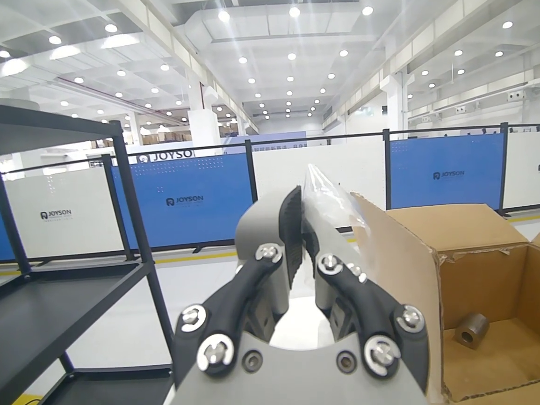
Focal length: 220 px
Can the camera see the cylinder right now? Answer: Yes
